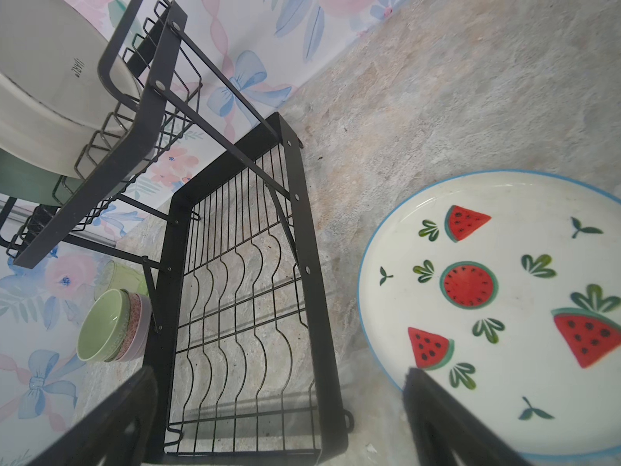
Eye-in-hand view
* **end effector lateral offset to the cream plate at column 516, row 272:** 19.4 cm right
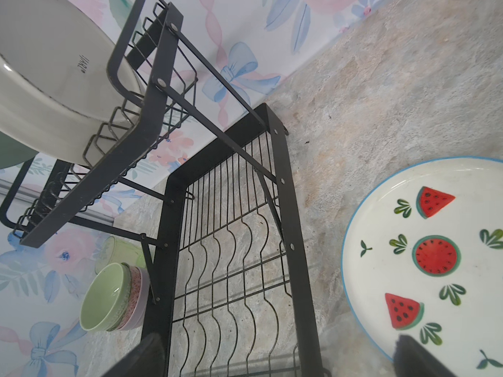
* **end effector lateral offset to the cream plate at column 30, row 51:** 19.8 cm left
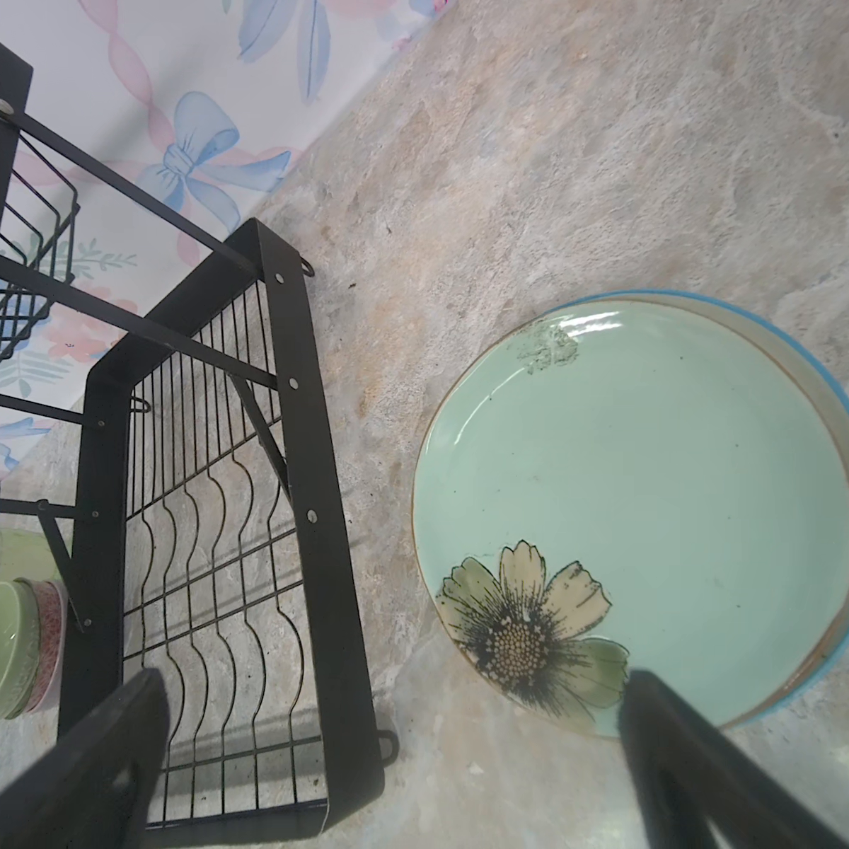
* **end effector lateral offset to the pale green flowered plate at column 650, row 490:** 13.4 cm right
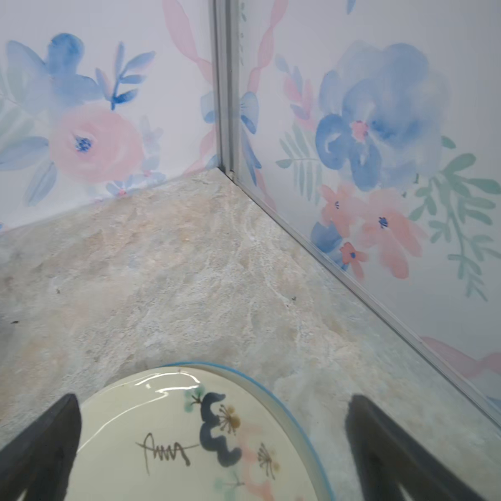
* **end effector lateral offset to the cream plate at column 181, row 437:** 2.3 cm left
